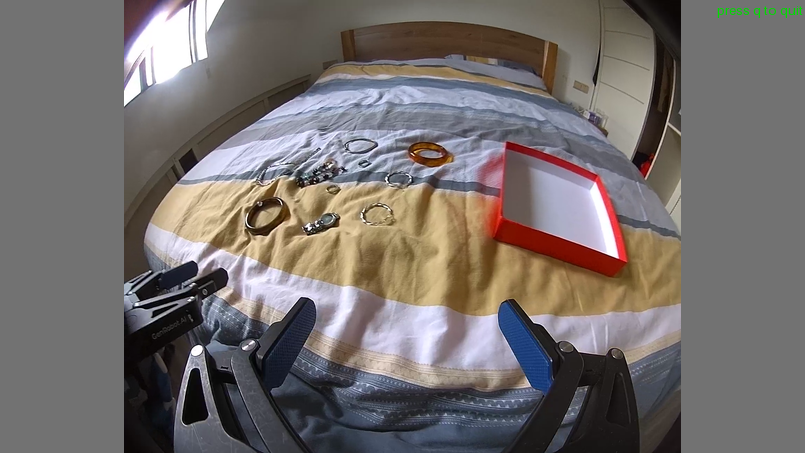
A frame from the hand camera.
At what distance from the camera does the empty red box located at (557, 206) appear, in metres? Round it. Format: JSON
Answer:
{"estimate_m": 0.28}
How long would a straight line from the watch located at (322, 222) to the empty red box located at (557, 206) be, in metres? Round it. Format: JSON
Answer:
{"estimate_m": 0.35}
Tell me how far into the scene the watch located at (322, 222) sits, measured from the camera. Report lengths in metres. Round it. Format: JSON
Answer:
{"estimate_m": 0.26}
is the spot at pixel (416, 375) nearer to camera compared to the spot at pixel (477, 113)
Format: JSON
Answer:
{"estimate": true}
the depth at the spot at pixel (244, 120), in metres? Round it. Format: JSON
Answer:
{"estimate_m": 1.07}
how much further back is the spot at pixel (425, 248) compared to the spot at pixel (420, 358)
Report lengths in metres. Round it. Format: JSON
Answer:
{"estimate_m": 0.08}
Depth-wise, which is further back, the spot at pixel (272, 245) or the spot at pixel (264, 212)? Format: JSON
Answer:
{"estimate": "spot at pixel (264, 212)"}
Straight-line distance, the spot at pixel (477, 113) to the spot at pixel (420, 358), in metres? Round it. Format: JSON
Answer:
{"estimate_m": 0.63}
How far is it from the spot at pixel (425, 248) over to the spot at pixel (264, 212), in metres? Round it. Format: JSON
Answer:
{"estimate_m": 0.26}
